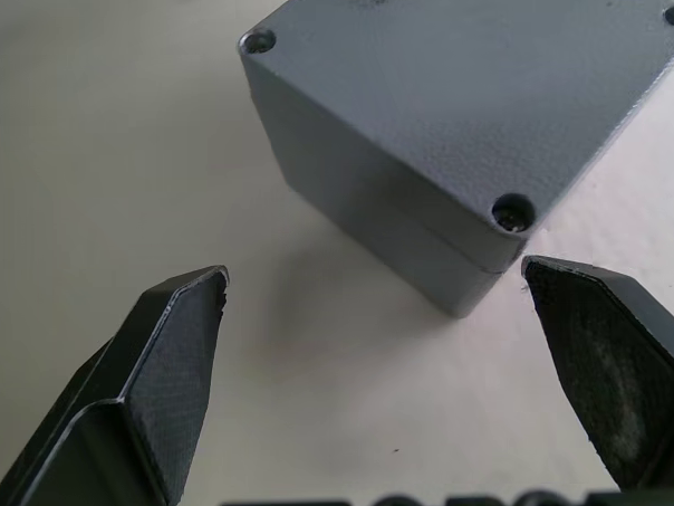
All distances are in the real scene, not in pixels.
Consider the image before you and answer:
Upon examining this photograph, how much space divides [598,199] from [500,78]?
8.0 cm

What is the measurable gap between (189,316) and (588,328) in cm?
7.2

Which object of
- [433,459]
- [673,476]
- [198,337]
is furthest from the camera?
[433,459]

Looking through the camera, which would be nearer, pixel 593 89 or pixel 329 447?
pixel 593 89

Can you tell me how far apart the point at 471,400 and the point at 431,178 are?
71 mm

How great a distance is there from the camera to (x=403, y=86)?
92 millimetres

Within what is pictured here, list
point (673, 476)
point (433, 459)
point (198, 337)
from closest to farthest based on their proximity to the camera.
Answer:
point (673, 476), point (198, 337), point (433, 459)

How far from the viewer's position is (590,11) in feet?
0.311

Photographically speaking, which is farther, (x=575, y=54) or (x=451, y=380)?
(x=451, y=380)

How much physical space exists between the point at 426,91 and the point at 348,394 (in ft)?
0.274

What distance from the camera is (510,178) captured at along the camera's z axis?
0.082m

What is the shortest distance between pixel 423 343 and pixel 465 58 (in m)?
0.078

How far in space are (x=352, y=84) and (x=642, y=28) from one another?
64 millimetres

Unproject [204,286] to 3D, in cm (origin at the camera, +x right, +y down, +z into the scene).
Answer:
(-2.6, 0.7, 8.8)

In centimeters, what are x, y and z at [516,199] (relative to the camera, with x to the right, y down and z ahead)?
(3.3, -1.0, 8.0)

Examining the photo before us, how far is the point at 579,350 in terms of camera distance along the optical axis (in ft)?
0.261

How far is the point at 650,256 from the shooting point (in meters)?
0.137

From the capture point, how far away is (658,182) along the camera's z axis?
5.77 inches

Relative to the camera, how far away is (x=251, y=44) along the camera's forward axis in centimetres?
10.1

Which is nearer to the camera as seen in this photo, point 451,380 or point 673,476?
point 673,476

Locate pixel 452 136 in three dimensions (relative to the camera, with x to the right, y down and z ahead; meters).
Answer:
(0.023, -0.023, 0.086)

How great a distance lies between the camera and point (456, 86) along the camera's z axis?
0.298 feet

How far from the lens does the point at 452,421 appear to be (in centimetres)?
12.1
